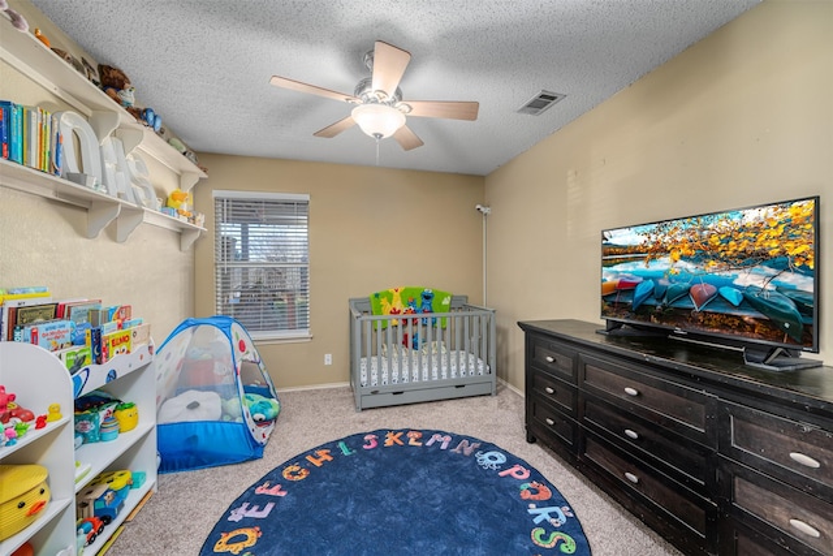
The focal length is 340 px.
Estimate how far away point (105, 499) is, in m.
1.575
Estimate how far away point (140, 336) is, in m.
1.809
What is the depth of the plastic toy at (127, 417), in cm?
177.1
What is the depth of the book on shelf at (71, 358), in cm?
139.0
